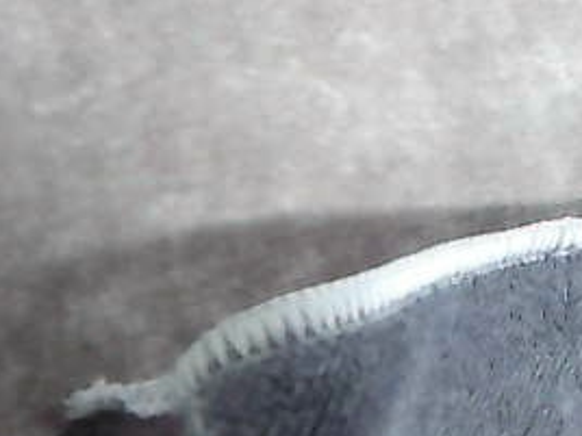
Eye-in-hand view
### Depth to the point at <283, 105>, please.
It's about 15.8cm away.

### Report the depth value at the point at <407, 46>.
Roughly 17.6cm.

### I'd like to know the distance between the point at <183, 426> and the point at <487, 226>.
About 7.3cm, straight-line.

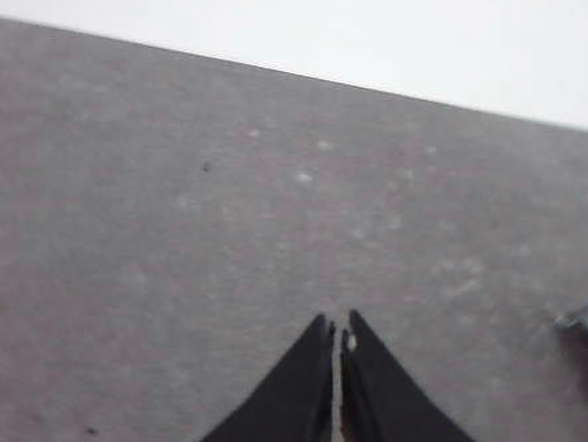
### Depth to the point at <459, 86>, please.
It's about 72.3cm away.

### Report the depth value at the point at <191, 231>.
Roughly 39.9cm.

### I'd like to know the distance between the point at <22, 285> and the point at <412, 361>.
About 21.1cm, straight-line.

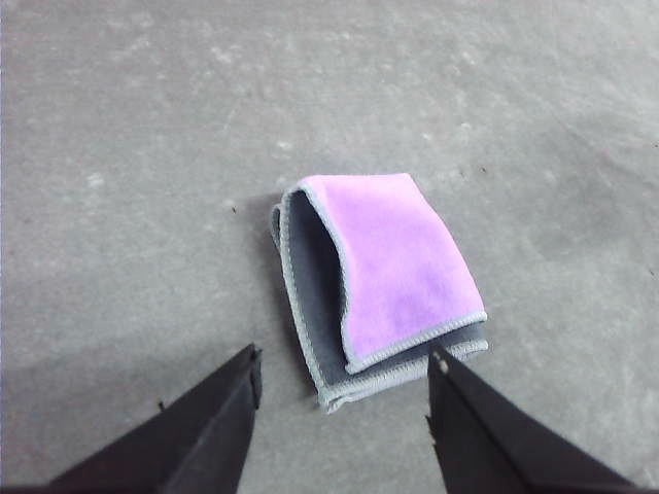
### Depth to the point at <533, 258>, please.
It's about 37.1cm away.

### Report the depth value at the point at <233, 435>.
Roughly 9.8cm.

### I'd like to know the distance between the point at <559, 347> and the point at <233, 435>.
About 29.9cm, straight-line.

